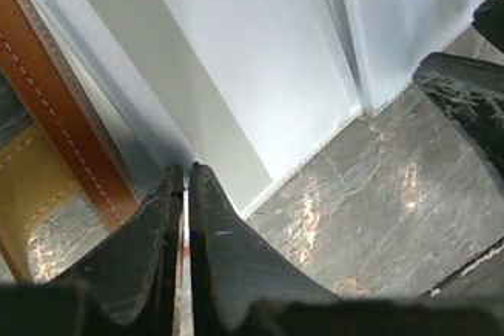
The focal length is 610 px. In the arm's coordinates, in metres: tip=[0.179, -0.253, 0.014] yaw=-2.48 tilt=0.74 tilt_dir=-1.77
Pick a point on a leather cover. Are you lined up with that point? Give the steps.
Leather cover: at (20, 187)
Going straight down, the gripper lands at: (167, 172)
Error right in the picture ≈ -0.038 m
Error up in the picture ≈ 0.009 m (measured parallel to the ground, though from here the point appears below the landing spot)
Picture right, in the arm's axes = (cos(yaw), sin(yaw)) = (cos(-2.48), sin(-2.48)) = (-0.789, -0.614)
Picture up, in the arm's axes = (-sin(yaw), cos(yaw)) = (0.614, -0.789)
Move = error right × picture right + error up × picture up = -0.038 × (-0.789, -0.614) + 0.009 × (0.614, -0.789) = (0.036, 0.016) m
Goal = tip + move = (0.179, -0.253) + (0.036, 0.016) = (0.215, -0.237) m
Distance to move = √(0.036² + 0.016²) = 0.039 m
Lined up (within 0.02 m)? 0.039 ≥ 0.02, so no
